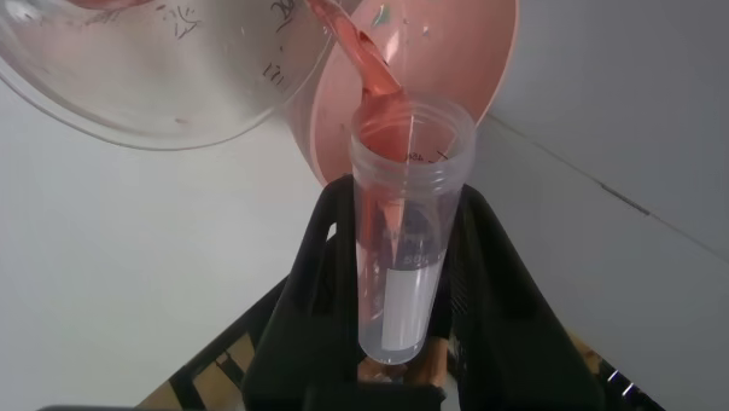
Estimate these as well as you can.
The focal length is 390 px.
Prompt: Which one is closer up, the spot at column 287, row 48 or the spot at column 292, row 230?
Response: spot at column 287, row 48

Prompt: Quick one: depth of the spot at column 208, row 242, in inches? Digits only.
Response: 10.9

Prompt: How far is the spot at column 263, row 50 from where the picture was taken, in inches? Digits only.
Response: 8.5

Prompt: The spot at column 578, row 131 closer than the spot at column 651, row 142? Return a boolean.
Response: False

Prompt: Need depth of the spot at column 60, row 221 from the camera. Measure in inches. Digits only.
Response: 7.9

